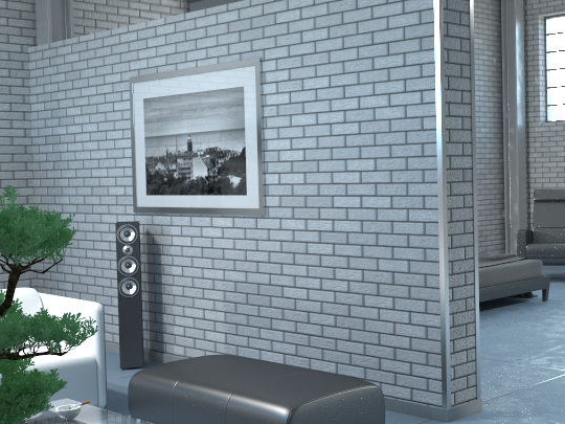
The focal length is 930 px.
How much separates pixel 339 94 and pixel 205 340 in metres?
2.11

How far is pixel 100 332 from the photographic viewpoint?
5386mm

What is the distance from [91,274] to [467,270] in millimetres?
3609

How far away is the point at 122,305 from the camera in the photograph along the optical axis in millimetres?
6728

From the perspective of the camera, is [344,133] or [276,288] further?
[276,288]

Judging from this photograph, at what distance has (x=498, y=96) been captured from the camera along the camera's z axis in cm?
1291

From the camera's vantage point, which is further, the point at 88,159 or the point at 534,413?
the point at 88,159

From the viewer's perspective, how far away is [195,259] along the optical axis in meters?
6.61

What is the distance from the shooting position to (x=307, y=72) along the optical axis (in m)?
5.68

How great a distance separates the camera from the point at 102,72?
291 inches

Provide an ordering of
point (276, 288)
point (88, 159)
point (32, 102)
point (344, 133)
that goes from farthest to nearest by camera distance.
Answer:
point (32, 102)
point (88, 159)
point (276, 288)
point (344, 133)

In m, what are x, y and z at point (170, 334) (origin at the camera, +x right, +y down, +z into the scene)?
(-0.81, 0.89, 6.88)

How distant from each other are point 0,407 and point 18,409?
1.4 inches

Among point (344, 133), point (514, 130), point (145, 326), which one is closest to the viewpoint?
point (344, 133)

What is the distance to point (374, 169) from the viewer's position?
17.4 feet

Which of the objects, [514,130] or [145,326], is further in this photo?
[514,130]

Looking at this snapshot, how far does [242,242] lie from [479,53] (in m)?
7.44

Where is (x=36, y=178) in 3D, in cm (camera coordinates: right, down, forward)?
(-211, -29, 825)

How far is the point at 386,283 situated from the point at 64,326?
364 cm

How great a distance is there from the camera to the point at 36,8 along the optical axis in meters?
8.17

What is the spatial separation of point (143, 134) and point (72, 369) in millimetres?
2229

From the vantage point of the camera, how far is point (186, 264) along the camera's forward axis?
21.9 feet

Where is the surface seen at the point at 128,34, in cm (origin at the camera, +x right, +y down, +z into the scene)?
(-115, -133, 709)
